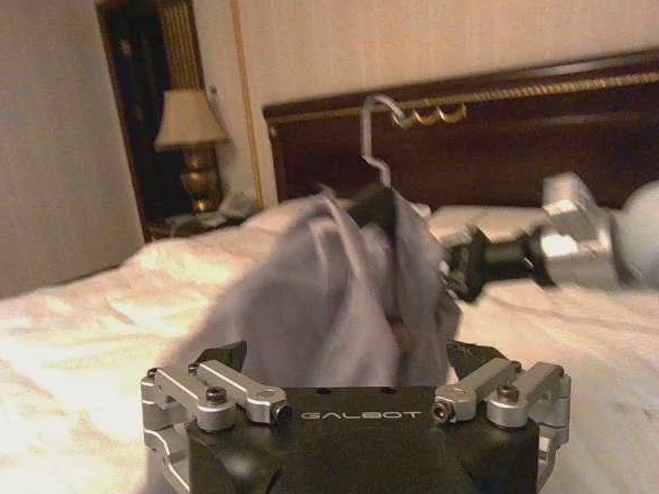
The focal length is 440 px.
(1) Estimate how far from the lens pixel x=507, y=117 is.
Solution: About 5.6 feet.
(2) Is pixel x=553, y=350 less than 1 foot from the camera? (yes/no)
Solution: No.
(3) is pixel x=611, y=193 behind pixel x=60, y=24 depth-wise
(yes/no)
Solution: No.
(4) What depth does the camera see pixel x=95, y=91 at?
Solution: About 11.3 feet.
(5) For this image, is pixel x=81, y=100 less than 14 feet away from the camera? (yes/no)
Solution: Yes.
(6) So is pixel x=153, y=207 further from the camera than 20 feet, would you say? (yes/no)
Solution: No.
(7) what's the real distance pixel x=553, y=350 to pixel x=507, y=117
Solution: About 3.9 feet.
